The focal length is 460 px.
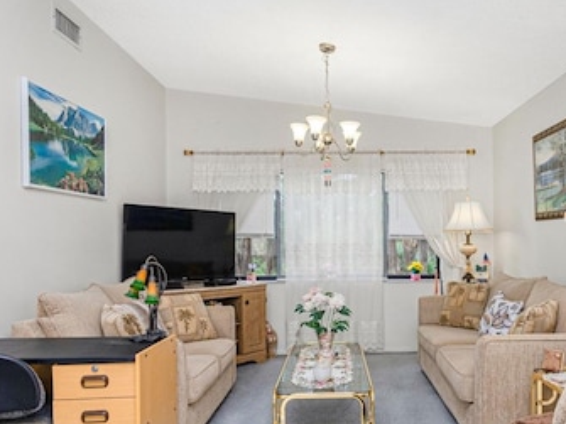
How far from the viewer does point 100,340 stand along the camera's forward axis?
2.46 meters

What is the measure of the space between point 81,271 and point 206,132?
7.22 ft

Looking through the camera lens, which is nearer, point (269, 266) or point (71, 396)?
point (71, 396)

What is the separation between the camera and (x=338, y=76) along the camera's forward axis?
423 centimetres

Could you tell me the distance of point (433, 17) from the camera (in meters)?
2.90

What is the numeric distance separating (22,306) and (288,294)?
262 centimetres

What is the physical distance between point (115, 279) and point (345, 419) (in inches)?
87.3

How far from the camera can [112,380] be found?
81.4 inches

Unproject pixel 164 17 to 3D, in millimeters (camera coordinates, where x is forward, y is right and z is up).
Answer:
(3606, -802, 1373)

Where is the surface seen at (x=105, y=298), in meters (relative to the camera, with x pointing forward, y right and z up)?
(3.18, -1.11, -0.57)

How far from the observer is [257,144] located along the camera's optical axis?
5176 mm

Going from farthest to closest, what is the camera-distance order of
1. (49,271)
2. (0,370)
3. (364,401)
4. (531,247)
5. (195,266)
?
(195,266), (531,247), (49,271), (364,401), (0,370)

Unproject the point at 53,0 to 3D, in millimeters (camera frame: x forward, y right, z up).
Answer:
(3356, -1422, 1333)

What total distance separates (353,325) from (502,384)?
2.61 m

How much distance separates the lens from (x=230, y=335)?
3.96m

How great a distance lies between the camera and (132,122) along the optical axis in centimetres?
446

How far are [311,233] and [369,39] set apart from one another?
2.21 metres

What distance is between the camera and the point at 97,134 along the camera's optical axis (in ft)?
12.4

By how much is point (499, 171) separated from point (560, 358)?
292 centimetres

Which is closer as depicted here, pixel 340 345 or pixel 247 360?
pixel 340 345

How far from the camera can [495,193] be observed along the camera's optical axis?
477 cm

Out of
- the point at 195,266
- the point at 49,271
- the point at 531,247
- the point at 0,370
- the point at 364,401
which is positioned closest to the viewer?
the point at 0,370

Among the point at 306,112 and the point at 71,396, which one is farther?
the point at 306,112
